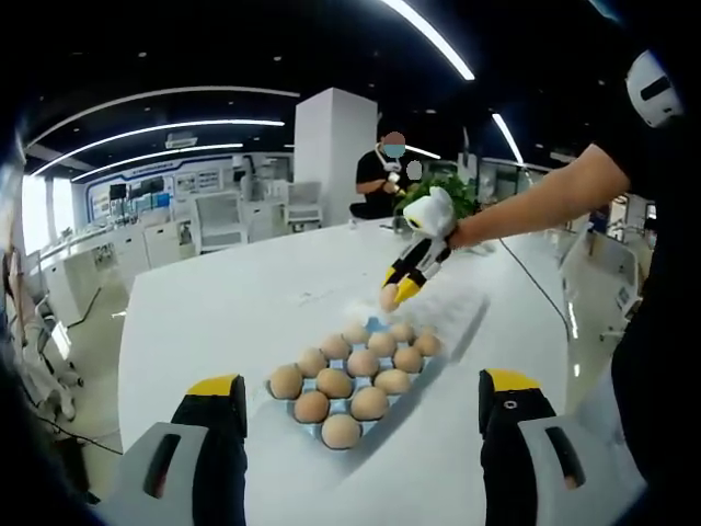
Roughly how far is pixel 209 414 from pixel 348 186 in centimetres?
362.1

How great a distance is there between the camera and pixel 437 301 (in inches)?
20.74

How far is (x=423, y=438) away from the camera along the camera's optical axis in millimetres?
214

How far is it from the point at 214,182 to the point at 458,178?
7.102 m

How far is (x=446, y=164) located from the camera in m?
4.598

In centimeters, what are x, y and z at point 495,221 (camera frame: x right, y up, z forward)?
(22.2, 7.4, 32.8)

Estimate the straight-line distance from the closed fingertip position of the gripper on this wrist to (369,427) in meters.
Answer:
0.145

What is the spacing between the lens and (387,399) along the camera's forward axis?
232 millimetres

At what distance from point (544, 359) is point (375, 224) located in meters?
1.166

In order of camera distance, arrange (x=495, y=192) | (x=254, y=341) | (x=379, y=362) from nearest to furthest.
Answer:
1. (x=379, y=362)
2. (x=254, y=341)
3. (x=495, y=192)

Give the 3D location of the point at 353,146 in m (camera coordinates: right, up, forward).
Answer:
(-0.094, 1.875, 3.276)

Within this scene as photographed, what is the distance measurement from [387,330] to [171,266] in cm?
84.1

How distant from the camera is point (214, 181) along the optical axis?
5.685 m

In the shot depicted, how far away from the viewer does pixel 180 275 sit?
62.0 cm

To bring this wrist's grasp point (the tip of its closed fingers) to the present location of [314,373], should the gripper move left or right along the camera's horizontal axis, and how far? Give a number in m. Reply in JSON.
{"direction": "left", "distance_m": 0.054}

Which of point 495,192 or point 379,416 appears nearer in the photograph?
point 379,416

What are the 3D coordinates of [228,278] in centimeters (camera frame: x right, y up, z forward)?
(-38.9, -3.5, 61.4)

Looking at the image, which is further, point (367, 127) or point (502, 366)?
point (367, 127)

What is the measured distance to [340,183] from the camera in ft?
10.904

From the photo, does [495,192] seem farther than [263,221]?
Yes

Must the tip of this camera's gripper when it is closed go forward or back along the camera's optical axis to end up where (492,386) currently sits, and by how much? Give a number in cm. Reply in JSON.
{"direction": "back", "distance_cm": 4.2}

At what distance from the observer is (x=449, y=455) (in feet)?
0.611

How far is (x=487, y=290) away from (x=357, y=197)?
128.34 inches

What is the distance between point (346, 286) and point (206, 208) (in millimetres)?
1635

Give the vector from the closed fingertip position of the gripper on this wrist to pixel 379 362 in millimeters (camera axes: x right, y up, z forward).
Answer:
(30, -78, 171)

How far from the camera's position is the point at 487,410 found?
7.4cm

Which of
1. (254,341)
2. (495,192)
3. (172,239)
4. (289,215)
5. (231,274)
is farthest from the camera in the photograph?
(495,192)
